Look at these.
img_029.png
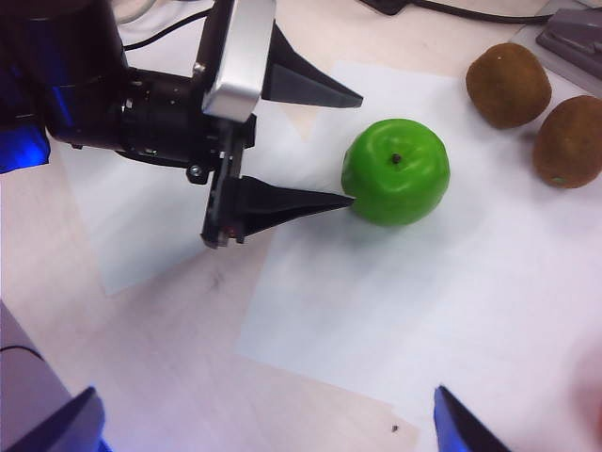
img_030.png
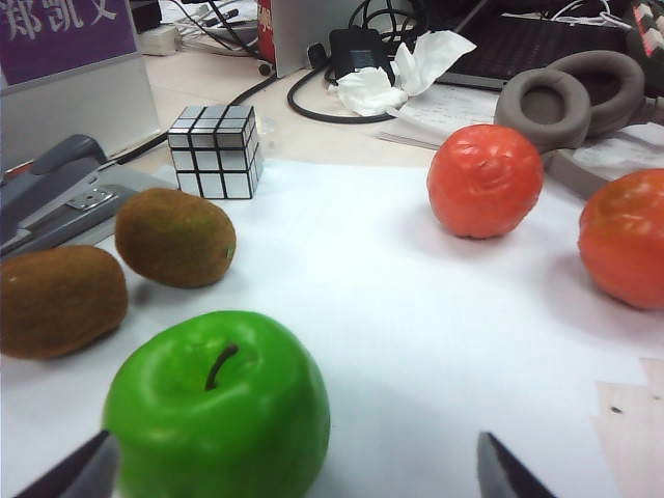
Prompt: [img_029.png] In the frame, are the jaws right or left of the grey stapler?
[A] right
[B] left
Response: [B]

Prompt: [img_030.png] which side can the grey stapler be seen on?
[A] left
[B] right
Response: [A]

